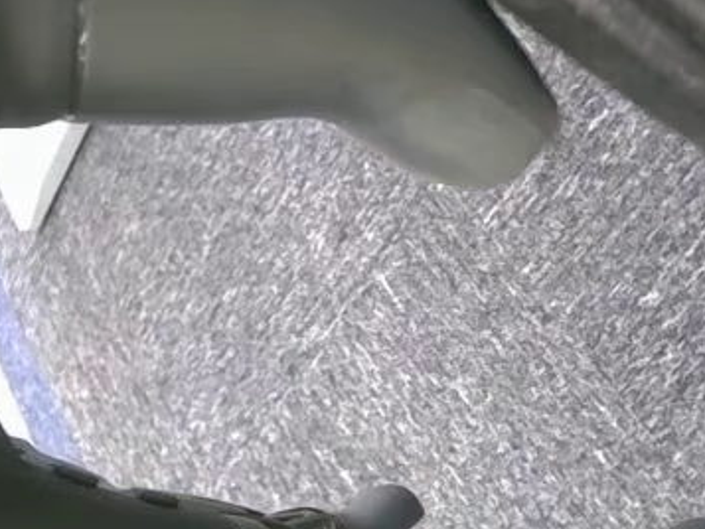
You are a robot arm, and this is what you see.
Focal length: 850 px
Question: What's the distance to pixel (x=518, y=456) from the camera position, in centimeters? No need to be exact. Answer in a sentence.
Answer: Along the camera's viewing axis, pixel (x=518, y=456) is 74 centimeters out.

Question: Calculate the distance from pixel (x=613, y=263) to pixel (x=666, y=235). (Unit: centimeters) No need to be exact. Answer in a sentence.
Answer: The direct distance between pixel (x=613, y=263) and pixel (x=666, y=235) works out to 5 centimeters.

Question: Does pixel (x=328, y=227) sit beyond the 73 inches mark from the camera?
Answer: no

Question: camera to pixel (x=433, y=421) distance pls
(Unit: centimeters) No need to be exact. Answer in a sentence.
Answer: The estimated depth of pixel (x=433, y=421) from the camera is 82 centimeters.

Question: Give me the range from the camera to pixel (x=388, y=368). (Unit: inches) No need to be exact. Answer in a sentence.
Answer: The distance from the camera to pixel (x=388, y=368) is 35 inches.

